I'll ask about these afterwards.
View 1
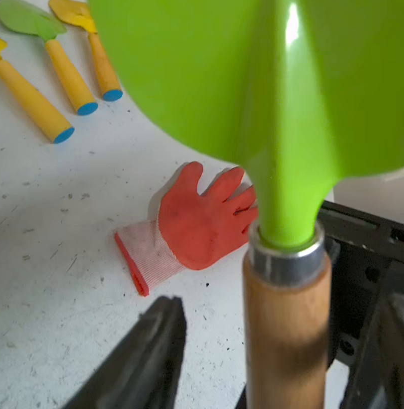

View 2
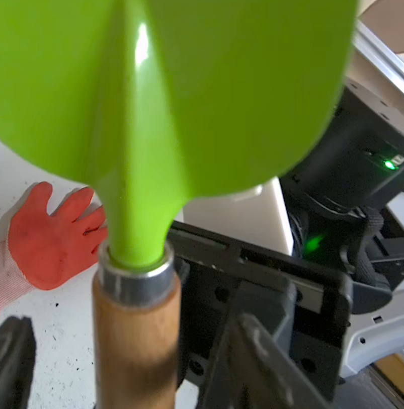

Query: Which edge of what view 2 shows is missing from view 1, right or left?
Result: right
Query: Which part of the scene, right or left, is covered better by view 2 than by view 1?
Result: right
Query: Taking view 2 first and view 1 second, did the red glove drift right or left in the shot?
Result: right
